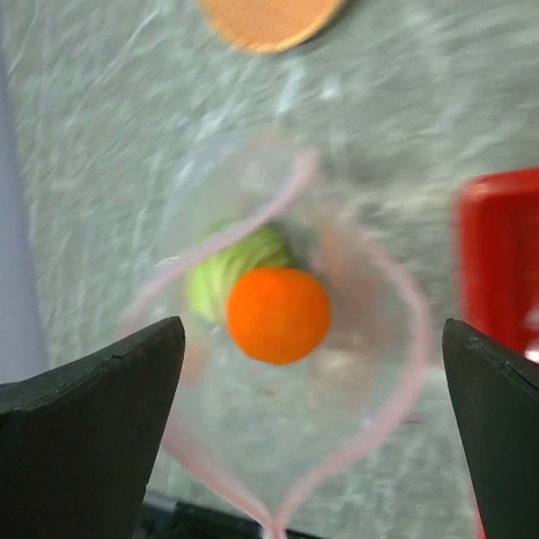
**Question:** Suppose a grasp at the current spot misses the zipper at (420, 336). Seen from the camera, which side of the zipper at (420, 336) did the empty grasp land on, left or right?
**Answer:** left

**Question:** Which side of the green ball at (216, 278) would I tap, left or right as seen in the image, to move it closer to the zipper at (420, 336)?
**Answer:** left

